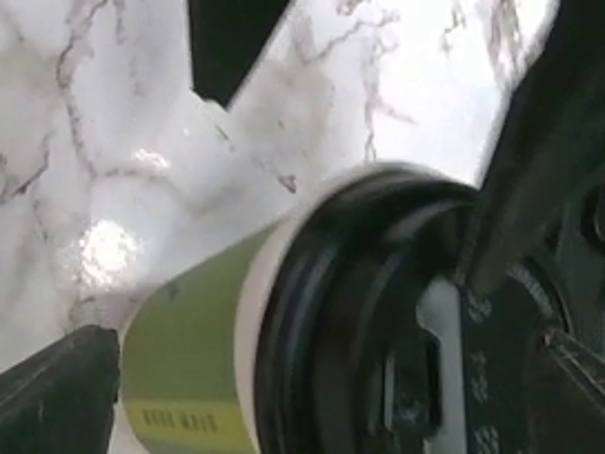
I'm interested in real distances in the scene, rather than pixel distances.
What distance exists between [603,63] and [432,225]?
61 millimetres

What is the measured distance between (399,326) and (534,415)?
0.135 feet

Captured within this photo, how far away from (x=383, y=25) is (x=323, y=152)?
7.0 centimetres

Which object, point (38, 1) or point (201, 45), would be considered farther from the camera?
point (38, 1)

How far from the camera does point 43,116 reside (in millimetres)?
276

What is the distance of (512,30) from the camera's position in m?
0.419

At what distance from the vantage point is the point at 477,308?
0.628 ft

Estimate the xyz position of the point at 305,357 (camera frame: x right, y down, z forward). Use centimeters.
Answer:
(0.1, 2.6, 17.2)

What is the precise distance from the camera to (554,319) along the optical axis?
209 mm

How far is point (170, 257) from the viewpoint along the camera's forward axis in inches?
11.48

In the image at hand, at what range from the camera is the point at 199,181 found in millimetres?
303

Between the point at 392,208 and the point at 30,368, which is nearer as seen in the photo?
the point at 30,368

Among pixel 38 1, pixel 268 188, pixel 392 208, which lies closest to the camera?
pixel 392 208

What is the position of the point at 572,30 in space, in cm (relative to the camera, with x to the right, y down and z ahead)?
(4.2, -3.0, 13.2)

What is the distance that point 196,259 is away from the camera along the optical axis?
0.297m

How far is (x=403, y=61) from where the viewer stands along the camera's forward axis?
37.2 cm

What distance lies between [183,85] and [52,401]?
0.201 m

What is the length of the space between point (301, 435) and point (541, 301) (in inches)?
2.79

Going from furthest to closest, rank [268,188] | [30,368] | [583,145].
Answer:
1. [268,188]
2. [583,145]
3. [30,368]

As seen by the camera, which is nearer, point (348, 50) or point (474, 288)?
point (474, 288)

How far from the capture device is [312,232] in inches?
7.14

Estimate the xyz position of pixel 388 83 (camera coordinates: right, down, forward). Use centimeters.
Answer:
(3.6, -6.0, 36.4)

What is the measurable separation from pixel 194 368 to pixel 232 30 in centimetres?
8.1
